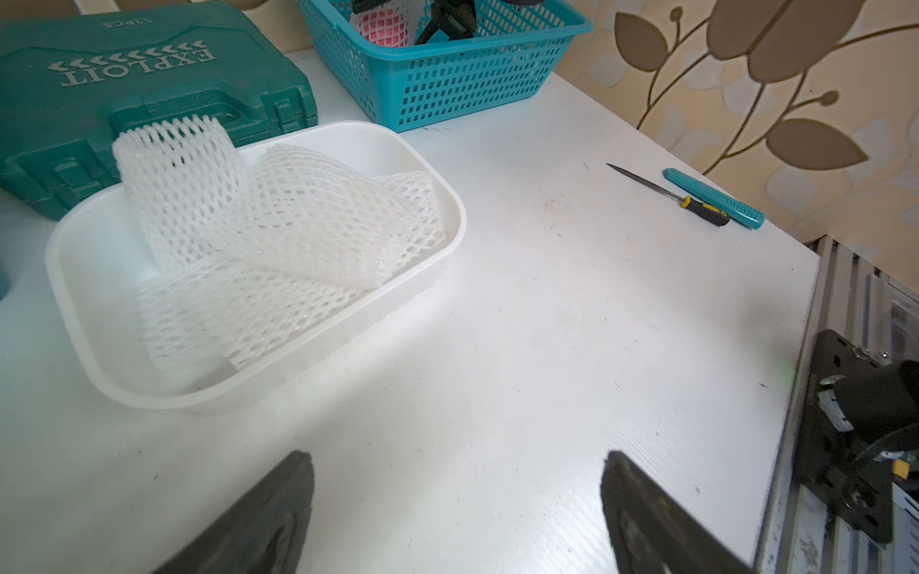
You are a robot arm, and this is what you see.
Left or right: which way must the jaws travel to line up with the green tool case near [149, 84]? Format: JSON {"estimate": "left"}
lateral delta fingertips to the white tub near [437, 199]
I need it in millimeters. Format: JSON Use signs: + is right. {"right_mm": -17}
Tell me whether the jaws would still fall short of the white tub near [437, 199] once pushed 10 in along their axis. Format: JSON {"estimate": false}
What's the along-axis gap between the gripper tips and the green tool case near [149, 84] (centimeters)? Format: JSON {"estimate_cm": 26.1}
